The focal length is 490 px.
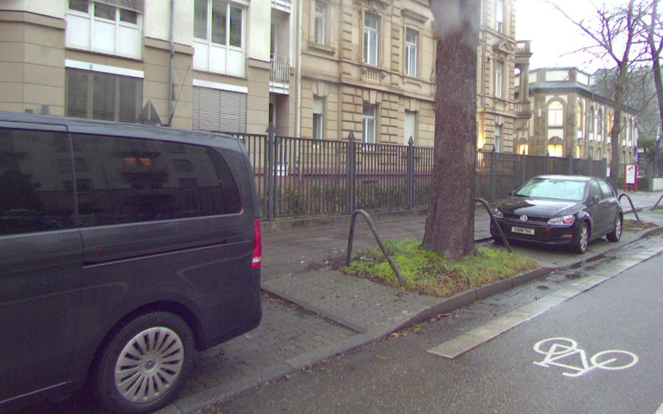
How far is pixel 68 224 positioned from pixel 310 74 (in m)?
16.6

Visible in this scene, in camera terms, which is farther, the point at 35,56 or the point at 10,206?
the point at 35,56

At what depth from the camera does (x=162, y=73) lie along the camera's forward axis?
1427 cm

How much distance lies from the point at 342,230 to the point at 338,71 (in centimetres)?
1092

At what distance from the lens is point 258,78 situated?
16867 millimetres

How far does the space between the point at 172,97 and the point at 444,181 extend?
33.5 feet

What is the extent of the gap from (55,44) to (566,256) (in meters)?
12.8

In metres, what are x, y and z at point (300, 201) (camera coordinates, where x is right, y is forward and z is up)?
(-0.72, 11.08, 0.13)

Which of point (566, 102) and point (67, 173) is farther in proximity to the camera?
point (566, 102)

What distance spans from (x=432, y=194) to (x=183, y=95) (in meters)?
10.2

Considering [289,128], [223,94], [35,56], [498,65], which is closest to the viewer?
[35,56]

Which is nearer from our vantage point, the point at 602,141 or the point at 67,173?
the point at 67,173

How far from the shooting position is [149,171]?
3.08 meters

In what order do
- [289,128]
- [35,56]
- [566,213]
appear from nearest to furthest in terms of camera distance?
[566,213] → [35,56] → [289,128]

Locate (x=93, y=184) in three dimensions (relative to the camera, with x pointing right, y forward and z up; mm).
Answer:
(-1416, 2857, 127)

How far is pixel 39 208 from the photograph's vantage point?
103 inches

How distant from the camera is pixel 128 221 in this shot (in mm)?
2975

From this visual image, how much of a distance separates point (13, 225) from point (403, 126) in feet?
70.7

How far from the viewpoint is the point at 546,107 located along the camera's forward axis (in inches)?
1588

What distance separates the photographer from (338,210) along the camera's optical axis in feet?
38.5

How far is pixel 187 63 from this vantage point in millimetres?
14850

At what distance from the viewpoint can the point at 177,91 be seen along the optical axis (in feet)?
48.2

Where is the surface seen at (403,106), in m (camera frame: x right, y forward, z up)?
(3.44, 23.04, 4.62)
